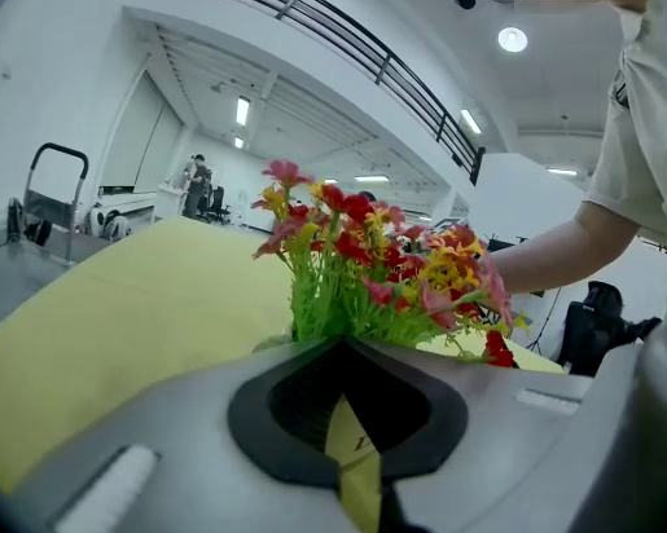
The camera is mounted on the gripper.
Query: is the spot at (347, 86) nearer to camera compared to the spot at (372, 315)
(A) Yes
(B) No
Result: (B) No
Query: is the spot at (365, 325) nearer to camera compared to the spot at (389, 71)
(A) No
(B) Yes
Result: (B) Yes
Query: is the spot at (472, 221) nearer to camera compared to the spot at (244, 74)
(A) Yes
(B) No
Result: (B) No
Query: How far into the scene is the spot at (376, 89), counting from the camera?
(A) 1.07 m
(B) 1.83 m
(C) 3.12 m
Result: (B) 1.83 m
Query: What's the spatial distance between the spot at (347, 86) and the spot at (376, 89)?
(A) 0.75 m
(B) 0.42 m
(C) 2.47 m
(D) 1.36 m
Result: (B) 0.42 m
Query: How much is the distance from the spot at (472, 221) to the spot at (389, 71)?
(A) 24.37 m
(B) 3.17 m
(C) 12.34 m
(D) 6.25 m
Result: (B) 3.17 m
